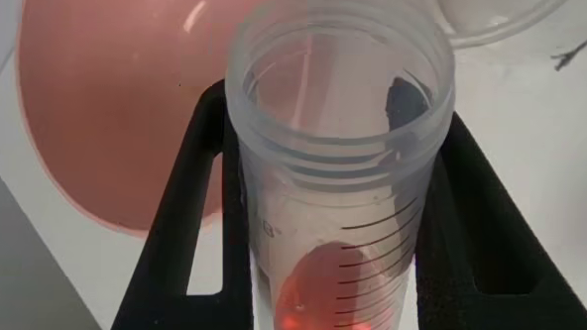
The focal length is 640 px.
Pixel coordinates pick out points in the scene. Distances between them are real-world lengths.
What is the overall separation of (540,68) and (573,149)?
0.034 meters

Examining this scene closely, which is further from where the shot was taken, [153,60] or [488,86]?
[153,60]

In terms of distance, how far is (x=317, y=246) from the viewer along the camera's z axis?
0.107 metres

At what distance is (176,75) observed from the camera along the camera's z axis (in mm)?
321

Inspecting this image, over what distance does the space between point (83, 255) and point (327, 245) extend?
0.303m

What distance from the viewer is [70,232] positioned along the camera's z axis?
0.382m

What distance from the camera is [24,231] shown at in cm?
57.0

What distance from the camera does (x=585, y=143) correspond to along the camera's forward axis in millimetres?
250

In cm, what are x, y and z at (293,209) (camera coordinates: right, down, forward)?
(0.0, 0.7, 10.3)

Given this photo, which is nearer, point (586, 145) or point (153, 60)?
point (586, 145)

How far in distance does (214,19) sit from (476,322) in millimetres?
256

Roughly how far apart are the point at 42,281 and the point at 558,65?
23.09 inches

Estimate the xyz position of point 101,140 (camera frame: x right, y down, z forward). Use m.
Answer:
(-0.092, -0.012, 0.302)

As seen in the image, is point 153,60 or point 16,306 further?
point 16,306

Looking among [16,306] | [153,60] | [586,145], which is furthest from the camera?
[16,306]

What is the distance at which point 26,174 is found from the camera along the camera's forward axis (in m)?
0.397

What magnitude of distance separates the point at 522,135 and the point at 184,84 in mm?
161

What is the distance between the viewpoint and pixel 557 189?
256mm

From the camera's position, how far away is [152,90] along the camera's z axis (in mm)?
320

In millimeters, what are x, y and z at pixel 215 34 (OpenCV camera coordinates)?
(-39, -64, 311)

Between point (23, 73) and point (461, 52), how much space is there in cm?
19.4

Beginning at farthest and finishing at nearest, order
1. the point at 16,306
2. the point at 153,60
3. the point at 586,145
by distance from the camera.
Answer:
1. the point at 16,306
2. the point at 153,60
3. the point at 586,145

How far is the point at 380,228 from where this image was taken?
0.342ft
